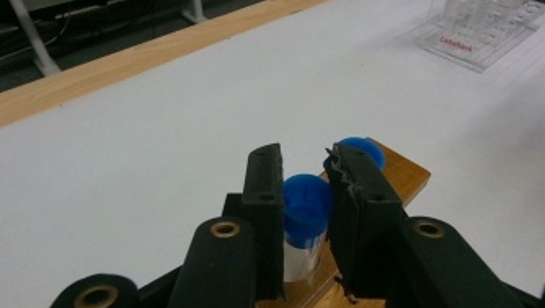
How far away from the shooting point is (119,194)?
25.4 centimetres

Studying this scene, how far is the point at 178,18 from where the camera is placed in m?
1.86

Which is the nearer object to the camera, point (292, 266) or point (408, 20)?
point (292, 266)

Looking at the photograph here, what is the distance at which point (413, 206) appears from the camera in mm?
250

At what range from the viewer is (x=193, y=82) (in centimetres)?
35.9

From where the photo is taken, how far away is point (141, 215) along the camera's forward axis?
24.1 centimetres

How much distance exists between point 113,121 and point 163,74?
0.08 metres

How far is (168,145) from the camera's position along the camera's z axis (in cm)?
29.1

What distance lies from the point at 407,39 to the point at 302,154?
0.805 ft

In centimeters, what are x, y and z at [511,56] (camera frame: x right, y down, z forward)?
(27.6, -11.3, 40.8)

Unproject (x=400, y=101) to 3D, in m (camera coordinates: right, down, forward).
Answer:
(0.123, -0.050, 0.341)

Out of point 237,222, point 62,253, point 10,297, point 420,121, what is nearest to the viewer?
point 237,222

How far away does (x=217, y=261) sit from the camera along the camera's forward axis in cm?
6.2

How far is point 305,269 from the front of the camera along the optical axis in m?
0.10

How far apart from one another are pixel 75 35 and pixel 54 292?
184.8 centimetres

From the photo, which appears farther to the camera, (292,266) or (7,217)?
(7,217)

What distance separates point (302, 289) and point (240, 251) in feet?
0.14

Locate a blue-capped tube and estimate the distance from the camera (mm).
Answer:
(304, 212), 89 mm
